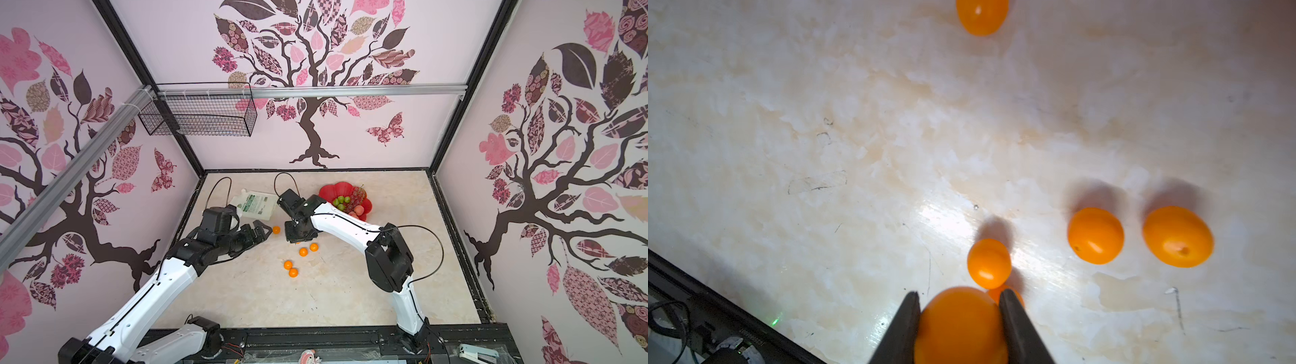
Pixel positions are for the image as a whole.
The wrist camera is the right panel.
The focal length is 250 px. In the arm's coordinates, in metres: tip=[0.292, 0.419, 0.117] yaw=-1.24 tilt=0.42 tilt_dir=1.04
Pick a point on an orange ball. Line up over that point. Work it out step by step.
Orange ball: pixel (962, 338)
Where the gripper would land: (958, 304)
Offset right in the image ≈ 0.006 m
Offset up in the image ≈ 0.002 m
Image right, in the arm's axes = (cos(yaw), sin(yaw)) = (cos(-1.24), sin(-1.24)) = (0.325, -0.946)
Image up, in the arm's axes = (-sin(yaw), cos(yaw)) = (0.946, 0.325)
Move = offset right × image right + offset up × image up = 0.006 × (0.325, -0.946) + 0.002 × (0.946, 0.325) = (0.004, -0.005) m
Target = tip + move = (0.292, 0.419) + (0.004, -0.005) = (0.296, 0.414) m
Length of the move = √(0.004² + (-0.005)²) = 0.006 m
Lined up before the move (within 0.02 m)? 0.006 < 0.02, so yes
